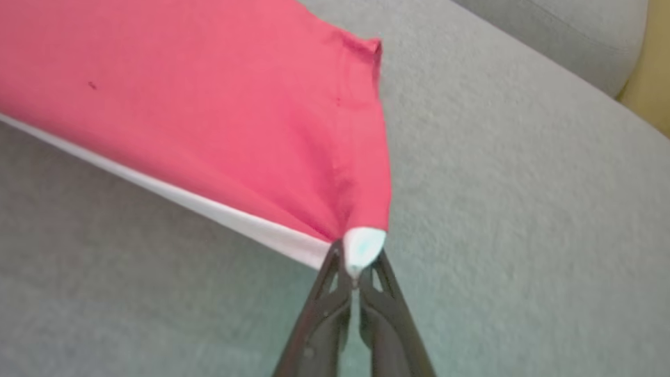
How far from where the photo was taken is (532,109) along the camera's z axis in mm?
246

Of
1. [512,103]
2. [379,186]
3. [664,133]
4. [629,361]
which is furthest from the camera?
[664,133]

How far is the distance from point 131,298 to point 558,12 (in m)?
0.462

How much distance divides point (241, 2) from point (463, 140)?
15.0 cm

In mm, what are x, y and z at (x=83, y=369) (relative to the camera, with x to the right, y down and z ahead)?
(-94, 67, 123)

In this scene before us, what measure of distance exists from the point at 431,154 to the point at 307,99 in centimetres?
7.8

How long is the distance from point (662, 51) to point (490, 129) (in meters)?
0.328

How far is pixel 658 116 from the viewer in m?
0.358

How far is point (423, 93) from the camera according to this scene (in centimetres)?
22.1

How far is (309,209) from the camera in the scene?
0.439ft

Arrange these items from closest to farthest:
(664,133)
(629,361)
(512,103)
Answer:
(629,361) < (512,103) < (664,133)

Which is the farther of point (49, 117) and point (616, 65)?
point (616, 65)

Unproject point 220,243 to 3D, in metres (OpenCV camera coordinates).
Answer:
(-0.050, 0.024, 0.150)

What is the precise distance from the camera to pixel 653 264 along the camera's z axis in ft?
0.709

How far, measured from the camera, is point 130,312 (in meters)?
0.133

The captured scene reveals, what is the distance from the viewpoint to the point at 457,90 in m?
0.231

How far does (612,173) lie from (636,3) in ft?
1.090

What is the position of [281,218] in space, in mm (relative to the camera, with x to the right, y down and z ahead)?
(-20, 11, 127)

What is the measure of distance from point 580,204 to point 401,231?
136 mm

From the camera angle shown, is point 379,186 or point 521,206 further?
point 521,206

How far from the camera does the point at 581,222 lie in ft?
0.690

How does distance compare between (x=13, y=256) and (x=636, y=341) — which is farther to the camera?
(x=636, y=341)

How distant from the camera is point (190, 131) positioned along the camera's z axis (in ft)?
0.499
